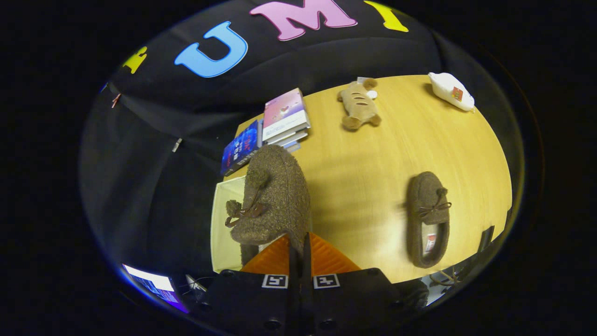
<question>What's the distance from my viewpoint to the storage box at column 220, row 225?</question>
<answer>Around 33.7 cm.</answer>
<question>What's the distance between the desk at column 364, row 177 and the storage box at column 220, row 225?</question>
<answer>Best guess: 40.2 cm.</answer>
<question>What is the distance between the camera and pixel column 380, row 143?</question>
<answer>Pixel column 380, row 143 sits about 38.5 cm away.</answer>
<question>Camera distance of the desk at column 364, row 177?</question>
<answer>Its depth is about 37.3 cm.</answer>
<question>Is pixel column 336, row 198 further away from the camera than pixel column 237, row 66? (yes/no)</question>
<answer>no</answer>
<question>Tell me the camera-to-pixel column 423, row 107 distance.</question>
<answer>I'd say 34.2 cm.</answer>
